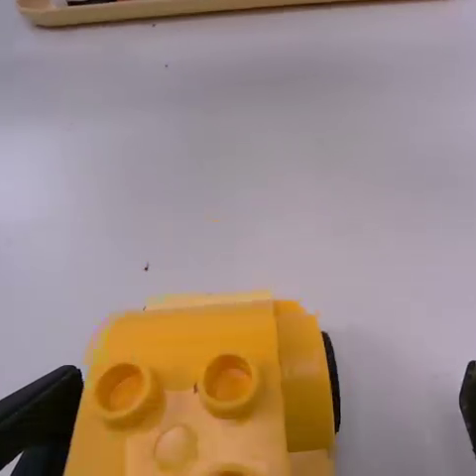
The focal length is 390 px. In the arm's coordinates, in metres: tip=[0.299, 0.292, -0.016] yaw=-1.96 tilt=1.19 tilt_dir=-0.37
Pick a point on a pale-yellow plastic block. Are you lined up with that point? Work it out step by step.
Pale-yellow plastic block: pixel (167, 384)
Spot straight below the gripper: (271, 385)
Offset right in the picture ≈ -0.017 m
Offset up in the picture ≈ -0.010 m
Picture right, in the arm's axes = (cos(yaw), sin(yaw)) = (cos(-1.96), sin(-1.96)) = (-0.379, -0.925)
Picture up, in the arm's axes = (-sin(yaw), cos(yaw)) = (0.925, -0.379)
Move = offset right × picture right + offset up × picture up = -0.017 × (-0.379, -0.925) + (-0.010) × (0.925, -0.379) = (-0.003, 0.020) m
Target = tip + move = (0.299, 0.292) + (-0.003, 0.020) = (0.296, 0.312) m
Length of the move = √((-0.003)² + 0.020²) = 0.02022 m
Lined up (within 0.02 m)? 0.02022 ≥ 0.02, so no
